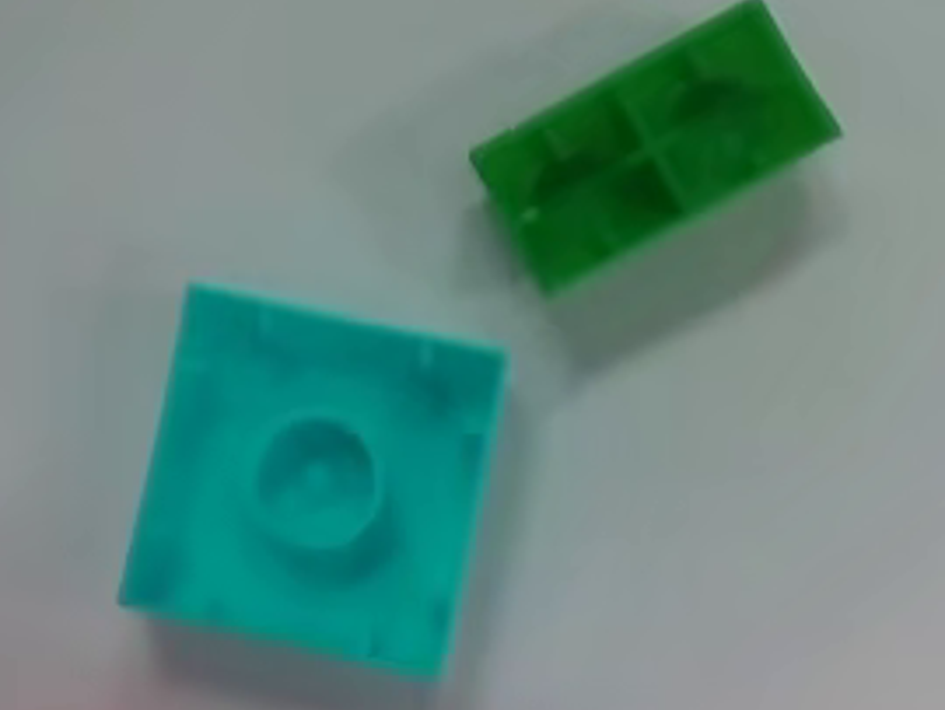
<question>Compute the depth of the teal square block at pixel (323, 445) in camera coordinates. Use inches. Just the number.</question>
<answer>8</answer>
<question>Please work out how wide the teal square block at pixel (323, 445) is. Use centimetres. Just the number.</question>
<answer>3</answer>
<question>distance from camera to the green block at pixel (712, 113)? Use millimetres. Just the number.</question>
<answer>205</answer>
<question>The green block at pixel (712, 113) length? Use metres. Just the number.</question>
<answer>0.03</answer>
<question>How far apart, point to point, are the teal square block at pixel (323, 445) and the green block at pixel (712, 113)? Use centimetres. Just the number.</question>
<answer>5</answer>
